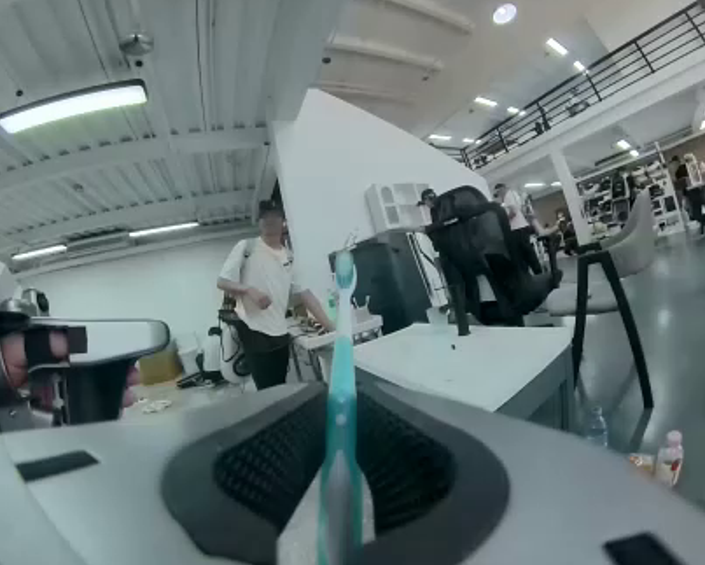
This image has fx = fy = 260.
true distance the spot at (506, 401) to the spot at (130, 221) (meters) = 4.86
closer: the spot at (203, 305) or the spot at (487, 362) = spot at (487, 362)
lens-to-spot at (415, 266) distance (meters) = 2.09
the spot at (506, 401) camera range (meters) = 0.46
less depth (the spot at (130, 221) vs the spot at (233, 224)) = spot at (130, 221)
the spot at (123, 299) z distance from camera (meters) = 3.69
